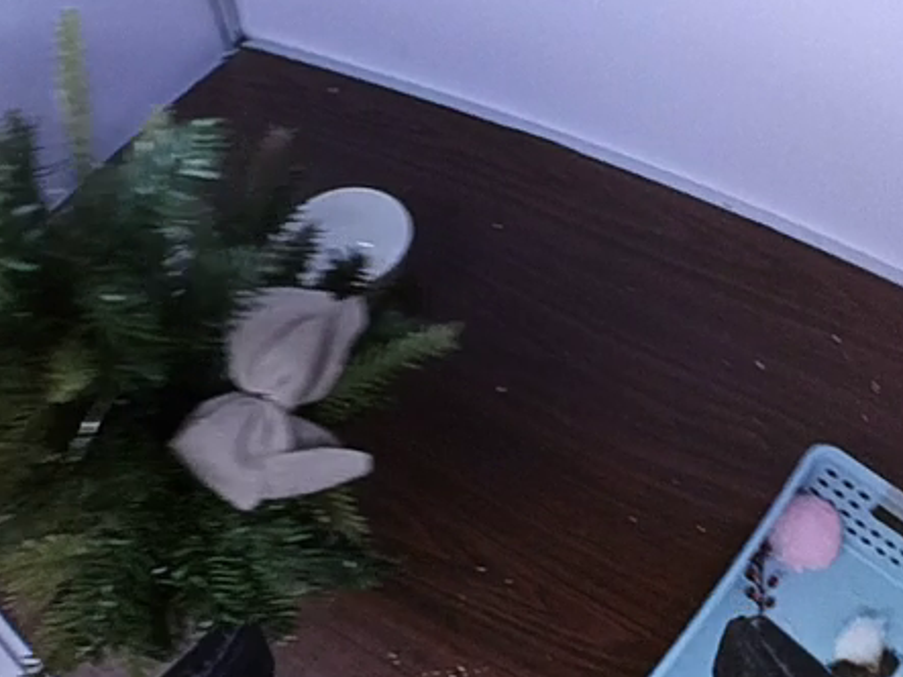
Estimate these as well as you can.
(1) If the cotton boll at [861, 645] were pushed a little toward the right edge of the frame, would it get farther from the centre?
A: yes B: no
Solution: A
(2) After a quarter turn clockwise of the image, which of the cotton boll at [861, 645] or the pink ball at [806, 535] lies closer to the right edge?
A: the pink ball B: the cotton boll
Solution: A
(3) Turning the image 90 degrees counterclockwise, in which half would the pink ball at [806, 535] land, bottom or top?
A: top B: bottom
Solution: A
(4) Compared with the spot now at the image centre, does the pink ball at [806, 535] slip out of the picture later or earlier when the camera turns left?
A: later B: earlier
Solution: B
